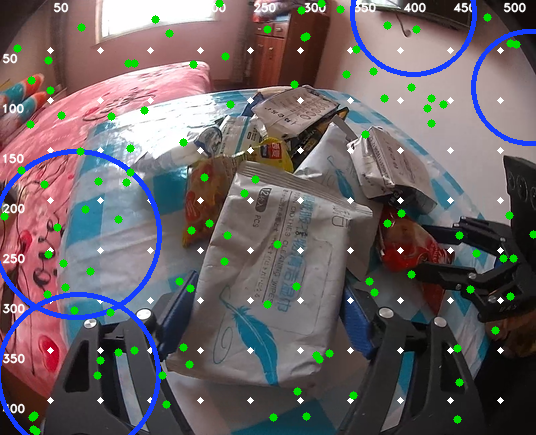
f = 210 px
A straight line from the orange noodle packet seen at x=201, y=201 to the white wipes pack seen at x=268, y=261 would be 2.7 inches long.
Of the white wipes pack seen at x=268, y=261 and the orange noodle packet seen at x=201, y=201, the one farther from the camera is the orange noodle packet.
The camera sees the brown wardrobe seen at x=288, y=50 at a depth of 41.7 inches.
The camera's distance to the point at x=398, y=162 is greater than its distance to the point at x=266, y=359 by 2.5 inches.
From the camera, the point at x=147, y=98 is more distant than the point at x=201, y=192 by 15.3 inches.
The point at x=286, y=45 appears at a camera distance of 40.2 inches.
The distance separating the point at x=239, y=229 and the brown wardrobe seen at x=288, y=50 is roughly 59.7 inches.
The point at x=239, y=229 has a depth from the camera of 4.1 inches.
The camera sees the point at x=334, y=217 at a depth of 4.2 inches.
